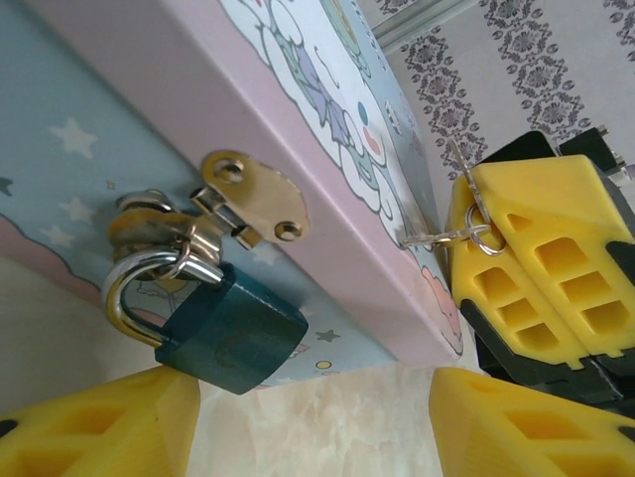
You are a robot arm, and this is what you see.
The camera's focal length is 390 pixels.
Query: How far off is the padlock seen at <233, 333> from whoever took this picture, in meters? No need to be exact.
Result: approx. 0.08 m
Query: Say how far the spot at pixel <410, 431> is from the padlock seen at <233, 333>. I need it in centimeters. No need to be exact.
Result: approx. 21 cm
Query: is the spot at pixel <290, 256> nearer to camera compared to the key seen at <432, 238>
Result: yes
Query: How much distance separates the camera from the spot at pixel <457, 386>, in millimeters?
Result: approx. 80 mm
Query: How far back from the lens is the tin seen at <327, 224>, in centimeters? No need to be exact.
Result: approx. 7 cm
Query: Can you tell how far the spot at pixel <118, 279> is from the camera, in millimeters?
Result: approx. 69 mm
